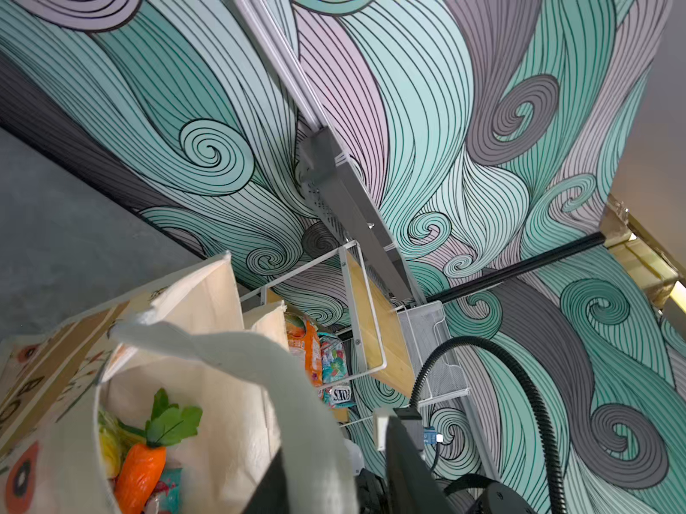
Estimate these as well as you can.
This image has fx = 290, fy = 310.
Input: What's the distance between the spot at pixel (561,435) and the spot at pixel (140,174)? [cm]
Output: about 109.4 cm
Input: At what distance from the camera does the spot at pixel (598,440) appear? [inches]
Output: about 26.8 in
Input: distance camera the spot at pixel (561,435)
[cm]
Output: about 71.3 cm
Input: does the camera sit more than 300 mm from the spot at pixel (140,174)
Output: yes
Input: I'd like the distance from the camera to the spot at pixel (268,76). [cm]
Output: about 44.7 cm
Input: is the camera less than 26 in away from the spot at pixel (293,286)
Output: no
